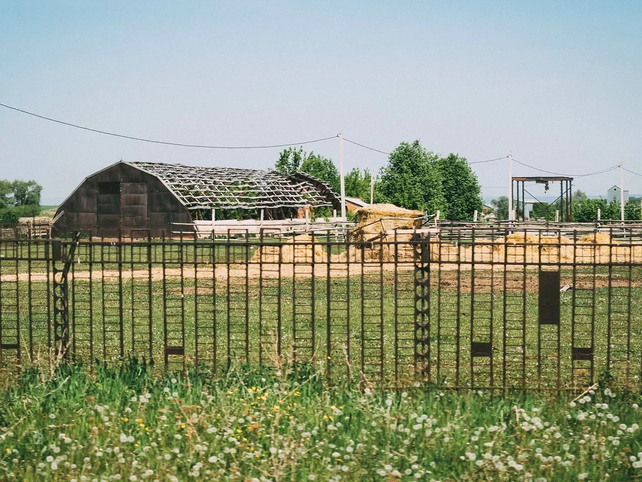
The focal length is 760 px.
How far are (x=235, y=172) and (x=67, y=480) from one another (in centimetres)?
4940

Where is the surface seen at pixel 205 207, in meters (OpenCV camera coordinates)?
(-6.80, -1.94, 44.33)

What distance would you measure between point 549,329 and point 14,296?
40.7 feet

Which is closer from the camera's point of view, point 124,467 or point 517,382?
point 124,467

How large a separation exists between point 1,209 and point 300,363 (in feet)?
231

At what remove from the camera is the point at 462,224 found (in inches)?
1541

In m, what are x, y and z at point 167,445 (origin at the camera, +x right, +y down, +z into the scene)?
(-1.33, 1.76, 6.50)

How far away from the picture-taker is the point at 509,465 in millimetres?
5750

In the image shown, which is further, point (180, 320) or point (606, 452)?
point (180, 320)

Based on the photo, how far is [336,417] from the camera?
6.93 metres

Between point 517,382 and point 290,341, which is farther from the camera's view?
point 290,341

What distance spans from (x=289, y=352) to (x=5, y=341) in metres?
6.15

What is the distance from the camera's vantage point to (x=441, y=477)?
5.84 metres

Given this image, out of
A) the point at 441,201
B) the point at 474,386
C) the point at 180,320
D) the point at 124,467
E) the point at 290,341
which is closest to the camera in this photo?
the point at 124,467

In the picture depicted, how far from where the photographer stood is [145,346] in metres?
12.1

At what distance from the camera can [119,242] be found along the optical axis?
854 cm

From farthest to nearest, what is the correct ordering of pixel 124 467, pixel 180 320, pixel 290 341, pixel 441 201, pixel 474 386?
pixel 441 201 > pixel 180 320 > pixel 290 341 > pixel 474 386 > pixel 124 467

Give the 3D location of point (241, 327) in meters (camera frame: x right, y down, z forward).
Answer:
(-1.42, 1.56, 13.58)

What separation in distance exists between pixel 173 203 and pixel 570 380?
36951mm

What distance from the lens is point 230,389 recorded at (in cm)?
761

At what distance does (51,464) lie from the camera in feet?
19.3

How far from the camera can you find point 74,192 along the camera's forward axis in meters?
46.3

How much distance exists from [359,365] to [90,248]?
13.4ft
